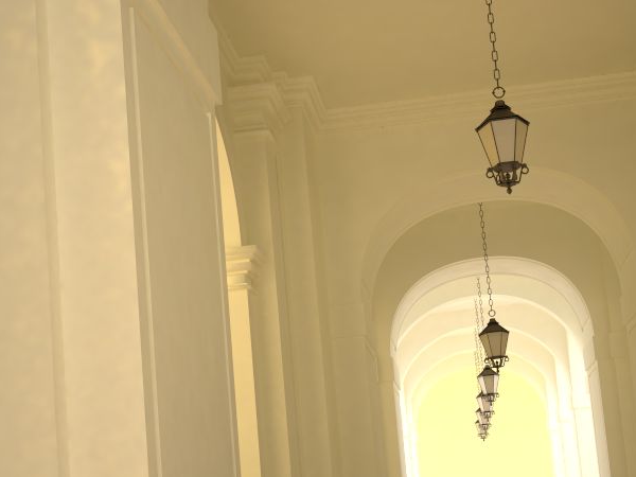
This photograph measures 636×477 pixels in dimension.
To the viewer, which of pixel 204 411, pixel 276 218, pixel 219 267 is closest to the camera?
pixel 204 411

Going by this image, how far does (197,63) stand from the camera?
16.1 ft

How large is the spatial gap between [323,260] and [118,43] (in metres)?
8.50

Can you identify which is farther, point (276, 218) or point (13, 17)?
point (276, 218)

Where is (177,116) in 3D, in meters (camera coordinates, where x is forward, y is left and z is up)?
(4.52, 0.64, 0.55)

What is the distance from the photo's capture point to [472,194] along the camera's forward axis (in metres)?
13.4

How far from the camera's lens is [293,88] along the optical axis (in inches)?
467

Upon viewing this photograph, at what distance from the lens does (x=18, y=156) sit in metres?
3.70

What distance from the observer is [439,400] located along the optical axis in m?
37.8

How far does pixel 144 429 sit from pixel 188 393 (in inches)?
23.5

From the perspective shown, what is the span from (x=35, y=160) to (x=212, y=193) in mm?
1392

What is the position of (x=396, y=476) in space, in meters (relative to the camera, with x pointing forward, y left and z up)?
(15.80, -1.37, -4.13)

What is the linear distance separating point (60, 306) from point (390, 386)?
13076mm

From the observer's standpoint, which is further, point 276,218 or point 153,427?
point 276,218

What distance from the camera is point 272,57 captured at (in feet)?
37.2

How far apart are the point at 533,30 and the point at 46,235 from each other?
8.59 metres

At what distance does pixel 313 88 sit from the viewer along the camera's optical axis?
12.0 meters

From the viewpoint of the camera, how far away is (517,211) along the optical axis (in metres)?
16.8

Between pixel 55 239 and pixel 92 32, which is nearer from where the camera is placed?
pixel 55 239

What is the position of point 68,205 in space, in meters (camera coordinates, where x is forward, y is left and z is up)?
(3.72, 0.95, 0.12)

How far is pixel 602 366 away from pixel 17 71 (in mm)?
13723

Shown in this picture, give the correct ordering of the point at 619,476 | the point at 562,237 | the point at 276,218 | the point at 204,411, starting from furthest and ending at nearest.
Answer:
the point at 562,237
the point at 619,476
the point at 276,218
the point at 204,411

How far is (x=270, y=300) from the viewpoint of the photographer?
10518mm
